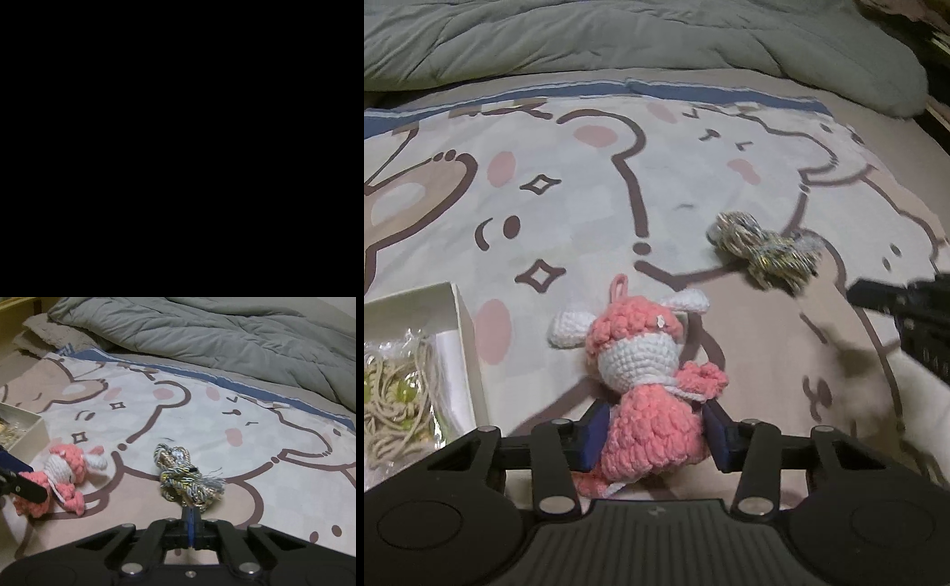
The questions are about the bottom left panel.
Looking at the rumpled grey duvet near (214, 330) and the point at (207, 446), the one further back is the rumpled grey duvet near (214, 330).
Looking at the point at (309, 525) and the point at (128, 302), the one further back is the point at (128, 302).
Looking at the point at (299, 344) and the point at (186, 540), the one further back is the point at (299, 344).
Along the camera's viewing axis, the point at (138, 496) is 22.7 cm out.
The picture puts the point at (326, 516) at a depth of 20.5 cm.
